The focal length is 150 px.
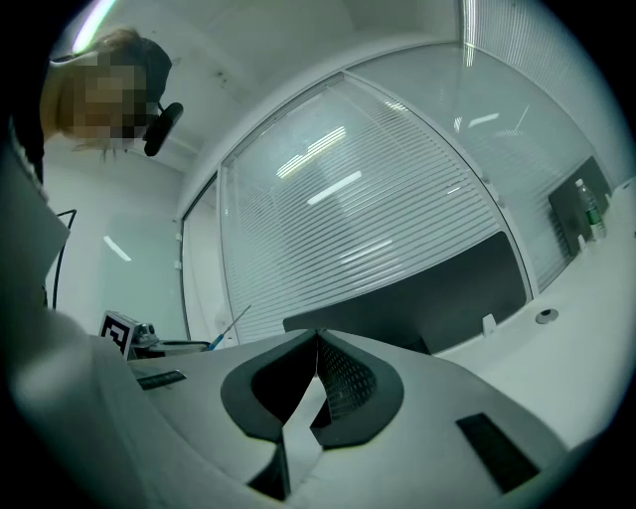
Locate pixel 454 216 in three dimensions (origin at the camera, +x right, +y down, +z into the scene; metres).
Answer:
(0.411, -0.113, 0.357)

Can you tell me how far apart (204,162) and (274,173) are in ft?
4.242

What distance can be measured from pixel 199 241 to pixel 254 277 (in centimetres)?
109.1

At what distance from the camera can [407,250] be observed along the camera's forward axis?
1.351 feet

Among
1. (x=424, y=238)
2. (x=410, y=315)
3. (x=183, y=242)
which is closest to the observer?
(x=410, y=315)

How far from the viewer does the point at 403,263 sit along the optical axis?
1.350ft

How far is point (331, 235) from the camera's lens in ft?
1.748

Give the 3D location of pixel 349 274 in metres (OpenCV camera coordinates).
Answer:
(0.099, 0.070, 0.481)

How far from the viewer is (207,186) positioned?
3.813ft

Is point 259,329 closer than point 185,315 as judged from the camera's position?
Yes

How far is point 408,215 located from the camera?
16.69 inches

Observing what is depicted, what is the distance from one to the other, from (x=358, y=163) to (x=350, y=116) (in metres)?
0.327

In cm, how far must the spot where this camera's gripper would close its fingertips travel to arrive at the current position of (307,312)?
41.0

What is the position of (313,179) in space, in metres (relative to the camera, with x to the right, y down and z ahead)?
(-0.024, -0.321, 0.612)

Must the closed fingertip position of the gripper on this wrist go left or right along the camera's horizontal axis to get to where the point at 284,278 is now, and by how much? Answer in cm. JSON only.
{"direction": "left", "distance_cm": 13.2}

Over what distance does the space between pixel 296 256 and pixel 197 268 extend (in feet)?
4.211

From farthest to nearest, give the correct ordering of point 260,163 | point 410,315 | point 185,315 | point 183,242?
point 183,242, point 185,315, point 260,163, point 410,315

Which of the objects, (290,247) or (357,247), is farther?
(290,247)

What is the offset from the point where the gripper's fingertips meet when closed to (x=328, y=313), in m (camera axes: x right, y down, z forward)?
(0.036, 0.137, 0.347)

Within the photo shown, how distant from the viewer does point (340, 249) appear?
51.0 centimetres

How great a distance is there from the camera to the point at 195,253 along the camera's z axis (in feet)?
4.164

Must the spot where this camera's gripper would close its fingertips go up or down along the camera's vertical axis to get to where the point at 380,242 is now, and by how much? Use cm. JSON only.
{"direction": "up", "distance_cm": 8.9}

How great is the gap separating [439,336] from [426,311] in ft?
0.273

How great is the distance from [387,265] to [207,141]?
250.7 cm

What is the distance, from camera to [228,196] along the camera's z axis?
0.925 metres

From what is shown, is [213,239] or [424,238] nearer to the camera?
[424,238]

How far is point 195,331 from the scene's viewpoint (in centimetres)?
106.3
